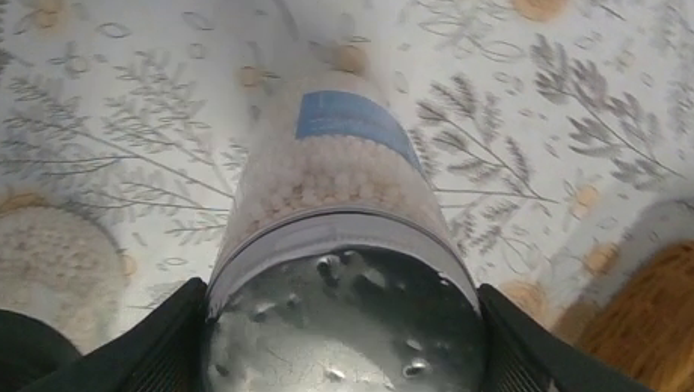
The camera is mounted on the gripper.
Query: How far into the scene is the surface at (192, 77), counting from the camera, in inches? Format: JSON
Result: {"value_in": 10.3}
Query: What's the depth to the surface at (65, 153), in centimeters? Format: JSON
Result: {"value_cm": 25.9}
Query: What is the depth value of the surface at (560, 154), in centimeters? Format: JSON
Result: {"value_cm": 30.8}
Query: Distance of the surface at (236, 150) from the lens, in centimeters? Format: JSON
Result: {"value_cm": 27.4}
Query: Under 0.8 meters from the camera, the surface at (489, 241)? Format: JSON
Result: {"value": true}
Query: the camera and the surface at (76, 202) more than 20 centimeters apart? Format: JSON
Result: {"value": true}
